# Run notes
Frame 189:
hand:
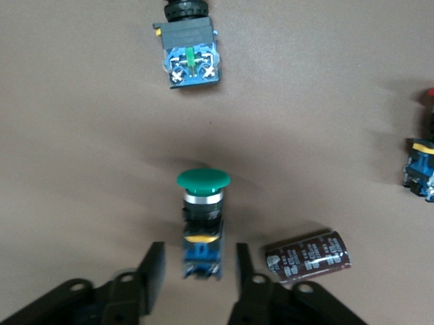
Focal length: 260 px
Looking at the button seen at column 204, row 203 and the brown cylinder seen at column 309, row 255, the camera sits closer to the button.
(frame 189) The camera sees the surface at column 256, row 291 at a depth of 10.8 centimetres.
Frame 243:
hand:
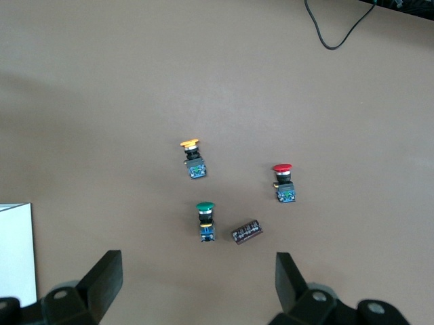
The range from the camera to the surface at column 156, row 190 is 57.8 centimetres.
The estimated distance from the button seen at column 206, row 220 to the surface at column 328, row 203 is 27.0 centimetres.
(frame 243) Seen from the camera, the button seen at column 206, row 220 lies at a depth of 54.5 centimetres.
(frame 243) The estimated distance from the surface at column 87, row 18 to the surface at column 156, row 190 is 39.6 centimetres.
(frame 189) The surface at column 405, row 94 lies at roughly 19.1 centimetres from the camera.
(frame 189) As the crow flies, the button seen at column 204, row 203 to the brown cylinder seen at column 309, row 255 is 9.6 centimetres.
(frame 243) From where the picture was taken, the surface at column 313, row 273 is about 58.5 centimetres away.
